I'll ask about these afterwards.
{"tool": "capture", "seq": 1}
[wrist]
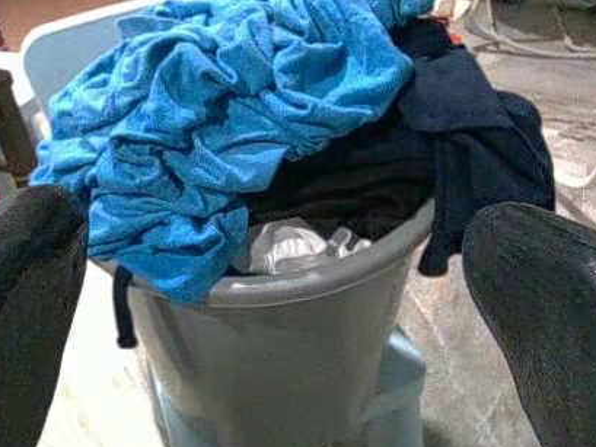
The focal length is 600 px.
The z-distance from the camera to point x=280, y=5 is 16 inches.
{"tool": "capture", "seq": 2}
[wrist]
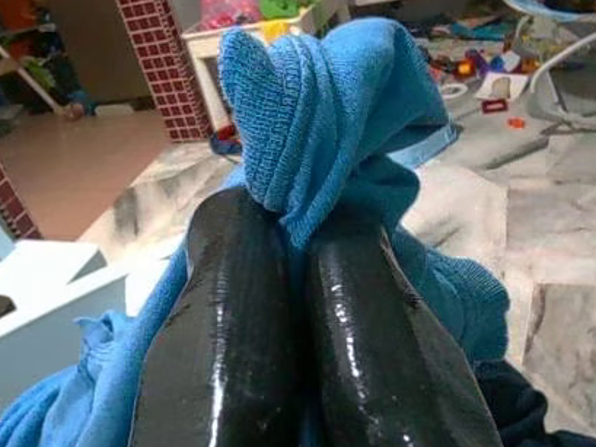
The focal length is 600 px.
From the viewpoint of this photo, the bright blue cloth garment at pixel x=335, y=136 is 3 inches away.
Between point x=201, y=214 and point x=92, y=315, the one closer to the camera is point x=201, y=214.
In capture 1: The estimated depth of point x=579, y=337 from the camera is 3 inches.
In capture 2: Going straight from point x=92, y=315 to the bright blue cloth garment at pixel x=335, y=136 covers 18 inches.
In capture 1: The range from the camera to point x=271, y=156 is 15 inches.
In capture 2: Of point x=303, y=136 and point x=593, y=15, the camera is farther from point x=593, y=15.
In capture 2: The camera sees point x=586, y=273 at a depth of 50 inches.
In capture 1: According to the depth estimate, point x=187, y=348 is 18 inches from the camera.
